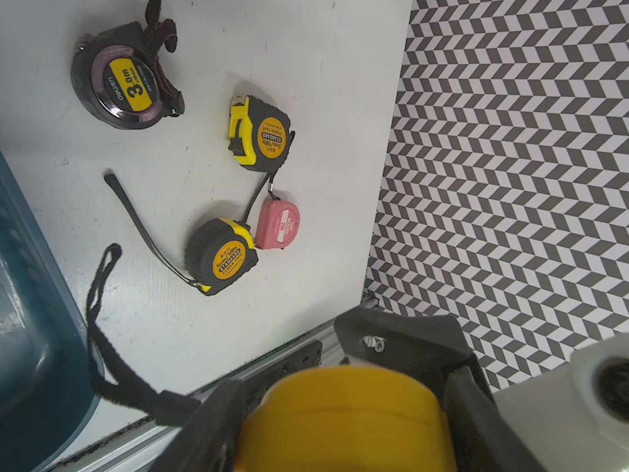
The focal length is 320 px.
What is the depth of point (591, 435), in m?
0.13
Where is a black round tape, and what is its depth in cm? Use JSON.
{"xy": [125, 83], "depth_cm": 24.2}
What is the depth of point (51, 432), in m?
0.23
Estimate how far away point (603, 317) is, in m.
0.54
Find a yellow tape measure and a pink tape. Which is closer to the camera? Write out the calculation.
Yellow tape measure: at (344, 419), depth ≈ 7.0 cm
Pink tape: at (278, 225), depth ≈ 44.7 cm
Depths: 7.0 < 44.7
Answer: yellow tape measure
